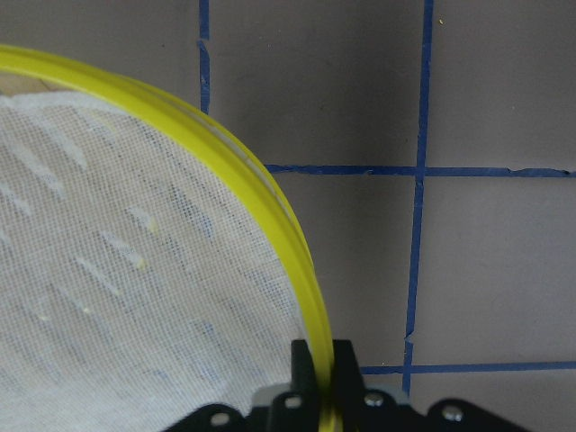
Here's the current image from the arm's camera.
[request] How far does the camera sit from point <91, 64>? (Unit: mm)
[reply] 431 millimetres
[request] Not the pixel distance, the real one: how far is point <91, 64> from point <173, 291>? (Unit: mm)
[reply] 361 millimetres
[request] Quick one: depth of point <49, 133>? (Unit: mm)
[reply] 148 millimetres
